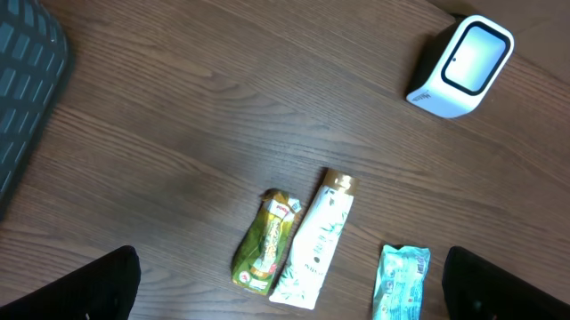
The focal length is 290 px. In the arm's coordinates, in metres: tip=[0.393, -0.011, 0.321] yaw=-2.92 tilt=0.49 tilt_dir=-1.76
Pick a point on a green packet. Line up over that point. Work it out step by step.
Green packet: at (262, 247)
Where the gripper would land: (238, 180)
Error right in the image ≈ 0.030 m
Error up in the image ≈ -0.085 m
Image right, in the arm's axes = (cos(yaw), sin(yaw)) = (cos(-2.92), sin(-2.92)) = (-0.976, -0.220)
Image up, in the arm's axes = (-sin(yaw), cos(yaw)) = (0.220, -0.976)
Move = error right × image right + error up × image up = 0.030 × (-0.976, -0.220) + (-0.085) × (0.220, -0.976) = (-0.048, 0.076) m
New position = tip + move = (0.393, -0.011) + (-0.048, 0.076) = (0.345, 0.065) m
Length of the move = √((-0.048)² + 0.076²) = 0.090 m
Lined up already (within 0.02 m)? 0.090 ≥ 0.02, so no
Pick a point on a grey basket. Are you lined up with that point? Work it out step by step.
Grey basket: at (34, 50)
Where the gripper would land: (238, 180)
Error right in the image ≈ -0.208 m
Error up in the image ≈ 0.141 m
Image right, in the arm's axes = (cos(yaw), sin(yaw)) = (cos(-2.92), sin(-2.92)) = (-0.976, -0.220)
Image up, in the arm's axes = (-sin(yaw), cos(yaw)) = (0.220, -0.976)
Move = error right × image right + error up × image up = -0.208 × (-0.976, -0.220) + 0.141 × (0.220, -0.976) = (0.234, -0.092) m
New position = tip + move = (0.393, -0.011) + (0.234, -0.092) = (0.627, -0.103) m
Length of the move = √(0.234² + (-0.092)²) = 0.251 m
Lined up (within 0.02 m)? 0.251 ≥ 0.02, so no
